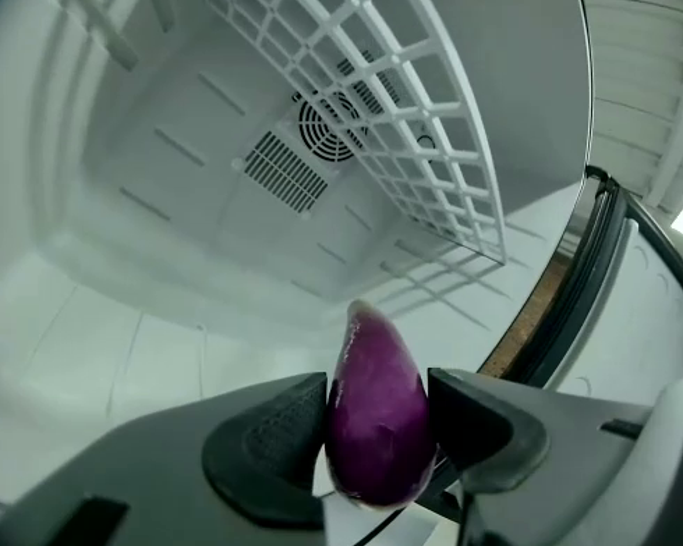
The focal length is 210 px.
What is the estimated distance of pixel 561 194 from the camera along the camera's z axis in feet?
0.531

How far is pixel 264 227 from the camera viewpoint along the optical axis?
0.755 ft

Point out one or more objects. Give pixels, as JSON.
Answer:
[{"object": "open fridge", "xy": [138, 238]}]

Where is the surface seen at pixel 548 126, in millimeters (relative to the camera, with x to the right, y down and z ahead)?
(216, -164, 132)

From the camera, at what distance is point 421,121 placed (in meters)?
0.246

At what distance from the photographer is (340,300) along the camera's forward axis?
1.074ft

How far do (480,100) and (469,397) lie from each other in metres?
0.299

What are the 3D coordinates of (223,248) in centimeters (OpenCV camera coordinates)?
(-12.8, -2.6, 21.9)

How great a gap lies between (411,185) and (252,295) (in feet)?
0.738

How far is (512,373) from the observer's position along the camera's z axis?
15.0 cm

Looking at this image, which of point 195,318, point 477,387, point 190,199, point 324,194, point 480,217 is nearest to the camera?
point 477,387

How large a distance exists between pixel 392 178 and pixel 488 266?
148 millimetres

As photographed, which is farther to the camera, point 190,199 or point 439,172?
point 439,172

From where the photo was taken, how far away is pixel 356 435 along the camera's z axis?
6.5 centimetres

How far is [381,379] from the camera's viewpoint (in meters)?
0.078

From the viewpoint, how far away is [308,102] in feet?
0.546

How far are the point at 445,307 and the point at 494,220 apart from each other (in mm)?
114
